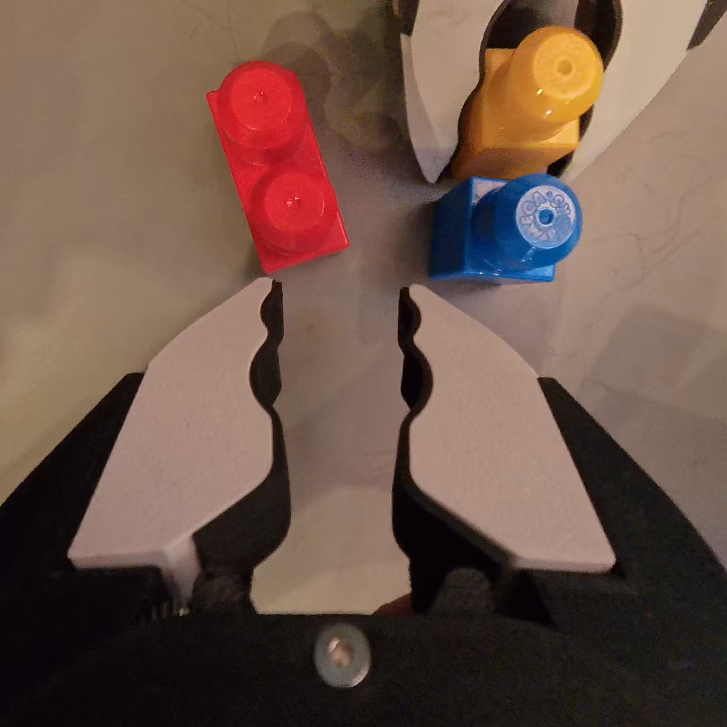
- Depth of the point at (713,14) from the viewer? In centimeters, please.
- around 12.9 centimeters
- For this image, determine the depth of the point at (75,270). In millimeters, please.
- around 169 millimeters
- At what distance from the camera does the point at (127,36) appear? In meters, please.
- around 0.161 meters
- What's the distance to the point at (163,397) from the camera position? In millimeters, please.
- around 87 millimeters
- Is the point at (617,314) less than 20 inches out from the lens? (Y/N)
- Y
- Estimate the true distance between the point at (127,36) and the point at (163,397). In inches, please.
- around 6.1 inches
